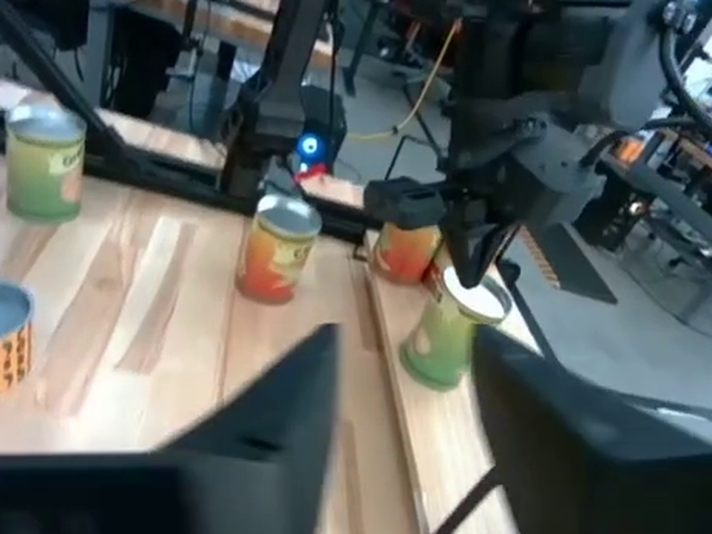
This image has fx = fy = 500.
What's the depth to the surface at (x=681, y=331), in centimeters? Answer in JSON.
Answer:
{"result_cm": 271}
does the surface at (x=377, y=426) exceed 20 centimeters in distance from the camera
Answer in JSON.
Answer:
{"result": true}
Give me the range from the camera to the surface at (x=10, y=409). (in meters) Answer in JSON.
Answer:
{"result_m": 0.36}
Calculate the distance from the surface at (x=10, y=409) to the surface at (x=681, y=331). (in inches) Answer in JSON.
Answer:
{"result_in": 123}
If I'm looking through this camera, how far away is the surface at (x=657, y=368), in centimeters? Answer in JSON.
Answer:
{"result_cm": 232}
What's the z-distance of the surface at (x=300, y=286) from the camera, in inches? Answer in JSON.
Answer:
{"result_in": 23}
